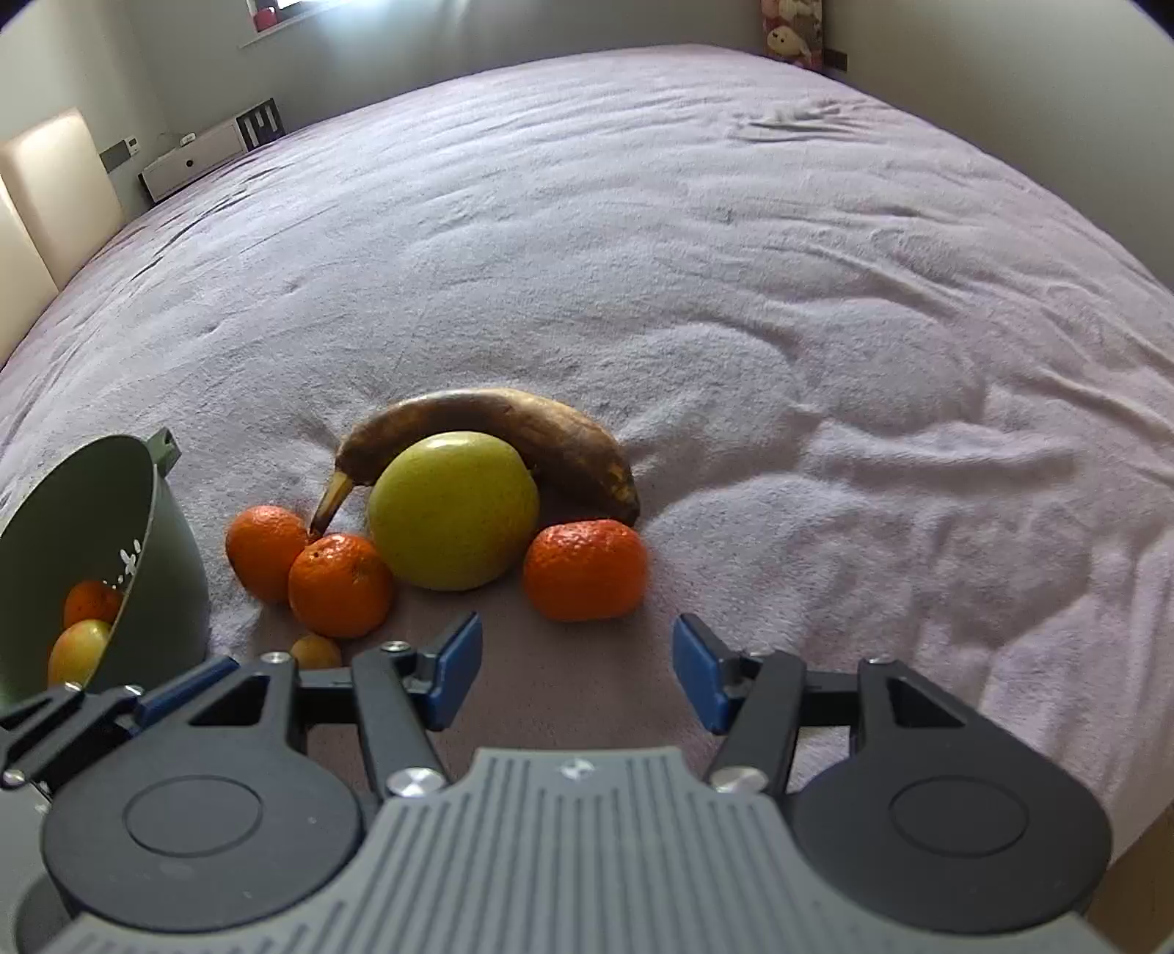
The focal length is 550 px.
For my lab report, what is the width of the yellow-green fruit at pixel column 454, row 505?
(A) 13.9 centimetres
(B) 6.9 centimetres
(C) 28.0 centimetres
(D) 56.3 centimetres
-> (B) 6.9 centimetres
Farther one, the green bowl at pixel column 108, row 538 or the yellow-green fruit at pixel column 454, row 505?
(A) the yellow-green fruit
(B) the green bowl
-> (B) the green bowl
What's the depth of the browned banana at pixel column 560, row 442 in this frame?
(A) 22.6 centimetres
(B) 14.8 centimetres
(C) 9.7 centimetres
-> (A) 22.6 centimetres
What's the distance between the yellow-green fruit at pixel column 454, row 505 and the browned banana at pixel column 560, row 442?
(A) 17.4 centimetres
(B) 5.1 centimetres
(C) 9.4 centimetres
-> (B) 5.1 centimetres
